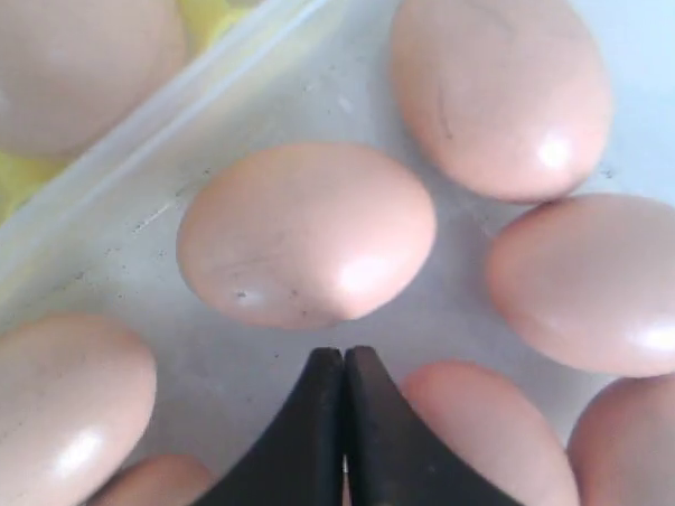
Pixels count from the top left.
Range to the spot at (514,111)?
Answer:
About 11.0 centimetres
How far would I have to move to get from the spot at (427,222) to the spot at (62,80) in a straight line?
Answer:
About 7.3 centimetres
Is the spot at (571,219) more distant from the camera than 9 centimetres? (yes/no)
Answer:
Yes
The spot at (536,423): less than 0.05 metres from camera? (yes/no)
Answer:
No
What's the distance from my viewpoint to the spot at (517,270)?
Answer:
About 12.2 centimetres
